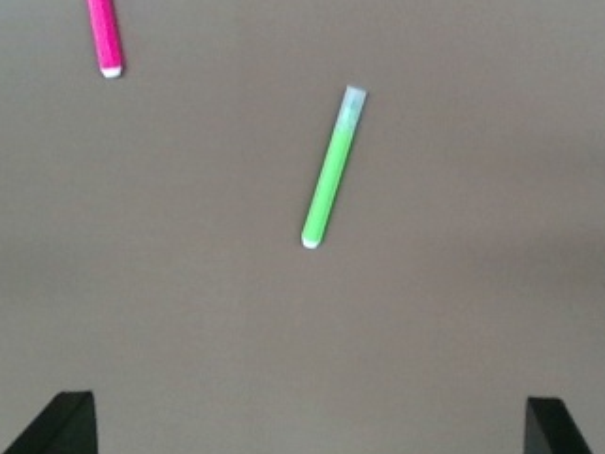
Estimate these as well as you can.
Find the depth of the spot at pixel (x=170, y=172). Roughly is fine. The depth is 23 inches.
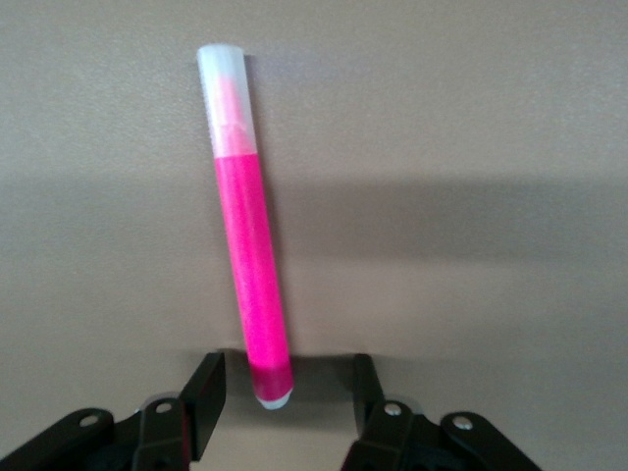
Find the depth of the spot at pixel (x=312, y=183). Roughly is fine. The depth is 5 inches.
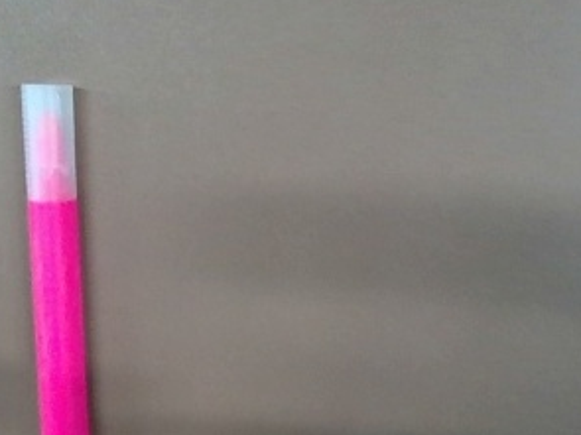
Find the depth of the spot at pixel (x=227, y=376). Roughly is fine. The depth is 10 inches.
